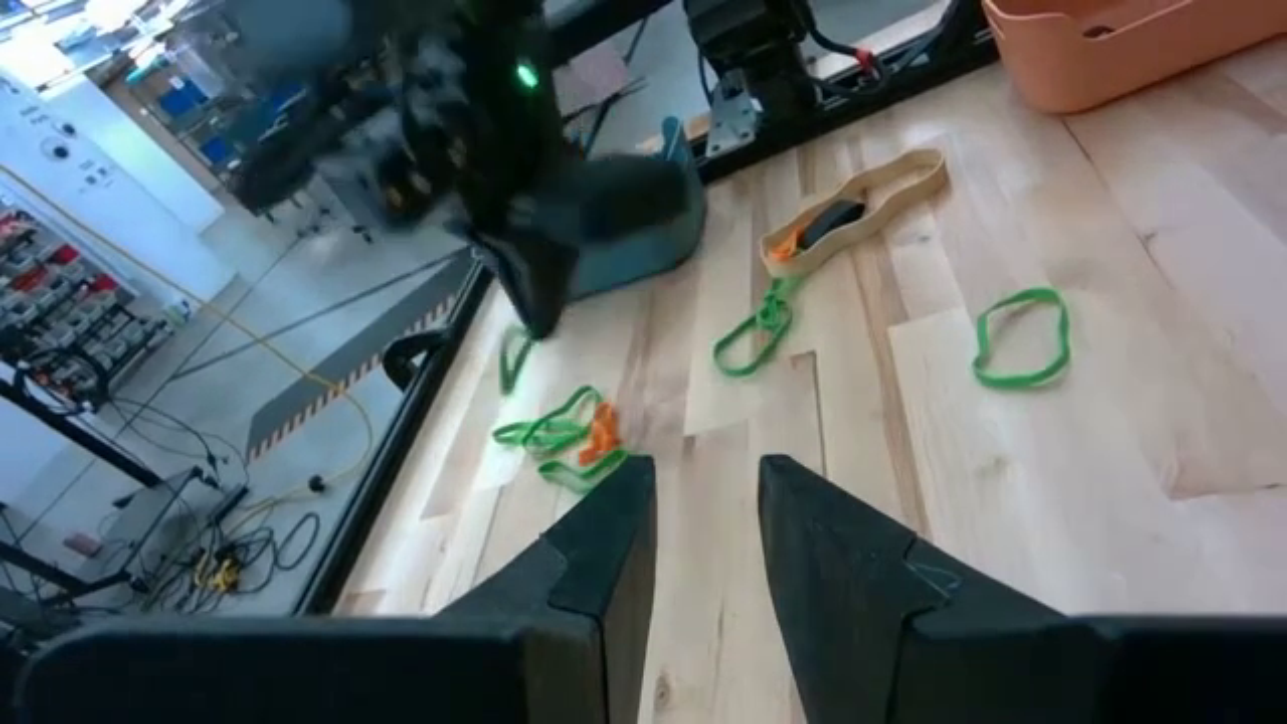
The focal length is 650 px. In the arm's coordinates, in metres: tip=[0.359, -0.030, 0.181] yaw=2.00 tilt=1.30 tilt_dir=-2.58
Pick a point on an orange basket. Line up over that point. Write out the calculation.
Orange basket: pixel (1088, 49)
Going straight down, the gripper lands: below the image
Gap right in the image ≈ 0.232 m
Gap up in the image ≈ 0.357 m
Image right, in the arm's axes = (cos(yaw), sin(yaw)) = (cos(2.00), sin(2.00)) = (-0.416, 0.909)
Image up, in the arm's axes = (-sin(yaw), cos(yaw)) = (-0.909, -0.416)
Move = gap right × image right + gap up × image up = 0.232 × (-0.416, 0.909) + 0.357 × (-0.909, -0.416) = (-0.421, 0.062) m
Target = tip + move = (0.359, -0.030) + (-0.421, 0.062) = (-0.062, 0.032) m
Length of the move = √((-0.421)² + 0.062²) = 0.426 m
Already lined up (within 0.02 m)? 0.426 ≥ 0.02, so no
